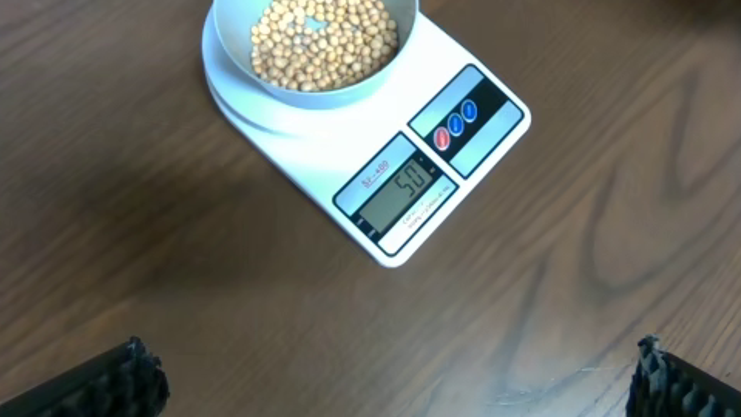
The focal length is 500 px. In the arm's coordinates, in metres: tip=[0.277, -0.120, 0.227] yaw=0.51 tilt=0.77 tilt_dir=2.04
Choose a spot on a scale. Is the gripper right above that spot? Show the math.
Scale: pixel (388, 156)
Where the gripper would land: (383, 368)
Gap right in the image ~ 0.000 m
Gap up in the image ~ 0.135 m
Image right, in the arm's axes = (cos(yaw), sin(yaw)) = (cos(0.51), sin(0.51)) = (0.873, 0.488)
Image up, in the arm's axes = (-sin(yaw), cos(yaw)) = (-0.488, 0.873)
Move = gap right * image right + gap up * image up = 0.000 * (0.873, 0.488) + 0.135 * (-0.488, 0.873) = (-0.066, 0.118) m
Target = tip + move = (0.277, -0.120) + (-0.066, 0.118) = (0.211, -0.002) m
Length of the move = sqrt((-0.066)**2 + 0.118**2) = 0.135 m
Lined up (within 0.02 m)? 0.135 >= 0.02, so no
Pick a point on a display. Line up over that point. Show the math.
Display: pixel (402, 190)
Where the gripper would land: (383, 368)
Gap right in the image ~ 0.010 m
Gap up in the image ~ 0.112 m
Image right, in the arm's axes = (cos(yaw), sin(yaw)) = (cos(0.51), sin(0.51)) = (0.873, 0.488)
Image up, in the arm's axes = (-sin(yaw), cos(yaw)) = (-0.488, 0.873)
Move = gap right * image right + gap up * image up = 0.010 * (0.873, 0.488) + 0.112 * (-0.488, 0.873) = (-0.046, 0.103) m
Target = tip + move = (0.277, -0.120) + (-0.046, 0.103) = (0.231, -0.017) m
Length of the move = sqrt((-0.046)**2 + 0.103**2) = 0.113 m
Lined up before the move (within 0.02 m)? 0.113 >= 0.02, so no
